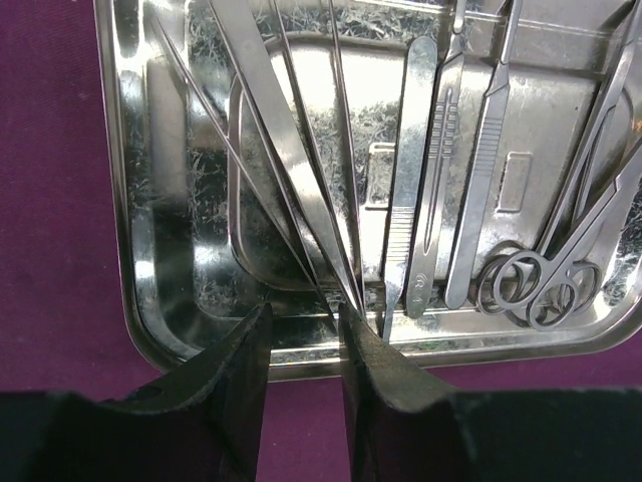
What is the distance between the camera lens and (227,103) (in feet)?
0.431

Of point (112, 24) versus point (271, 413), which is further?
point (271, 413)

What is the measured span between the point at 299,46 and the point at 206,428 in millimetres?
119

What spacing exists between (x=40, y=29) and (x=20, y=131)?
31 millimetres

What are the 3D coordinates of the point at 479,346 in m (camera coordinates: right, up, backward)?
(0.075, -0.050, -0.191)

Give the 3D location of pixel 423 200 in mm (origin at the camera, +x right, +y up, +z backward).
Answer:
(39, 18, -158)

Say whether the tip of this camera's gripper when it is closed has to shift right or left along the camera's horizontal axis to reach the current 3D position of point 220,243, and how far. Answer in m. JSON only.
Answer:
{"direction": "left", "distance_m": 0.032}

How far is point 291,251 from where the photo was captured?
15.4 centimetres

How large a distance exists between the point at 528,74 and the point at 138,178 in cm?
15.1

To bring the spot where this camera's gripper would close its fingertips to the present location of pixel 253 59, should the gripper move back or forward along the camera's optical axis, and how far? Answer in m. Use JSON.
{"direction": "back", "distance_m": 0.021}

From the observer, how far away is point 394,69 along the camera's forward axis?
14.1 cm

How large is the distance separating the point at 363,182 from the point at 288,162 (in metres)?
0.031

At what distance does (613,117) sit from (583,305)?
0.300 ft

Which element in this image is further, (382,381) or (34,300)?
(34,300)

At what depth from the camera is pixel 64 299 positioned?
140 mm

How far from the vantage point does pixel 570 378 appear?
21.4cm

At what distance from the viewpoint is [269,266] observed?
0.154 metres

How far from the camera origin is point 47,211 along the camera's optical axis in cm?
13.0

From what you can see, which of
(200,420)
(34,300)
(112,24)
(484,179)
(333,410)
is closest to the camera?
(200,420)

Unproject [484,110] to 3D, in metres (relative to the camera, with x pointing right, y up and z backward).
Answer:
(0.062, 0.052, -0.153)

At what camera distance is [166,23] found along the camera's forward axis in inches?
4.68

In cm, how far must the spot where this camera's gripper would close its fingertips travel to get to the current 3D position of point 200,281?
4.2

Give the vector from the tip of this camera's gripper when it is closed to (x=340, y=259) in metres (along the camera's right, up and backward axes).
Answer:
(0.013, 0.018, -0.009)

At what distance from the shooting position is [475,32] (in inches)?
5.61

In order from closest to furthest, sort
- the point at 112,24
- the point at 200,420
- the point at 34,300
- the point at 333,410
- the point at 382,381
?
the point at 200,420 < the point at 382,381 < the point at 112,24 < the point at 34,300 < the point at 333,410
